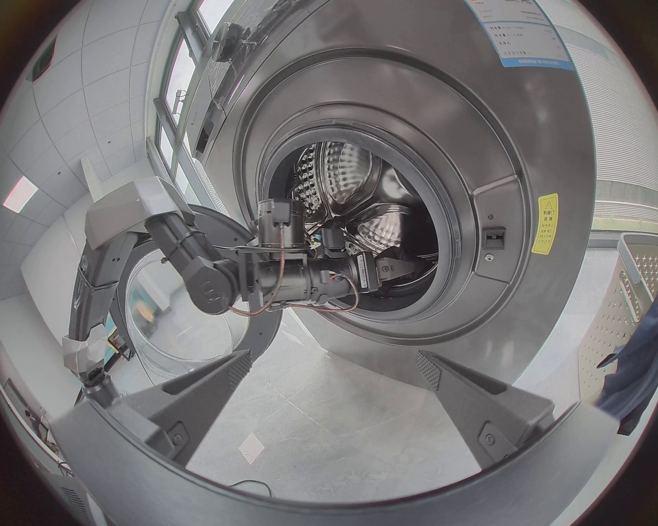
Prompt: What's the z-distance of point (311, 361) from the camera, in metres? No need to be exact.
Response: ~0.55 metres.

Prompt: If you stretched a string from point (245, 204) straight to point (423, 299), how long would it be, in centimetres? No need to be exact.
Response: ~36 centimetres.

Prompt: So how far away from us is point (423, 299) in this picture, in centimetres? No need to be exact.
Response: ~22 centimetres.

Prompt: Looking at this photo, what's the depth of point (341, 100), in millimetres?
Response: ~130 millimetres.

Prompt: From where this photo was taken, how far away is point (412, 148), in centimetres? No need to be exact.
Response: ~13 centimetres.

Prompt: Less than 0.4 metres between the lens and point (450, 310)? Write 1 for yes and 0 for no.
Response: 1

